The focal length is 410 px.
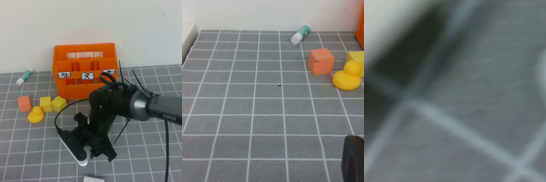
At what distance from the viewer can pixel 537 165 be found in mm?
127

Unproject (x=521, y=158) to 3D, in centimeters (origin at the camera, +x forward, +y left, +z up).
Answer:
(12.6, -2.0, -2.1)

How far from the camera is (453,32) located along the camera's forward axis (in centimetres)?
11.5

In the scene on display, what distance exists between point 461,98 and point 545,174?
0.036m

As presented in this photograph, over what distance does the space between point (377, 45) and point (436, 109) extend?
1.52 inches

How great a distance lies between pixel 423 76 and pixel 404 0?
0.119 ft

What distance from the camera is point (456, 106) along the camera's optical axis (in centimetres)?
12.0

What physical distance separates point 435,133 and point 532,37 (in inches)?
1.55

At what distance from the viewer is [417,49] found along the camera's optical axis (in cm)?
11.5

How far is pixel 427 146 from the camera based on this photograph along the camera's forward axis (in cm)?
12.2

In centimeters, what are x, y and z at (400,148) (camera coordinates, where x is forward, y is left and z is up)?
(12.1, 1.6, -1.7)

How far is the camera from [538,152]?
12.6 centimetres

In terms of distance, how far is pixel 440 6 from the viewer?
0.113 metres

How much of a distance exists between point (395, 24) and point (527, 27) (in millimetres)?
46

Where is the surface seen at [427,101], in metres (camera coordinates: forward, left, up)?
(0.119, 0.008, -0.003)

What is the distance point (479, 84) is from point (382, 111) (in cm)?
2.8

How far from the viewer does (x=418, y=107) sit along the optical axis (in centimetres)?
11.9

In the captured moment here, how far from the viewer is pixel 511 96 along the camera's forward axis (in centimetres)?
12.1
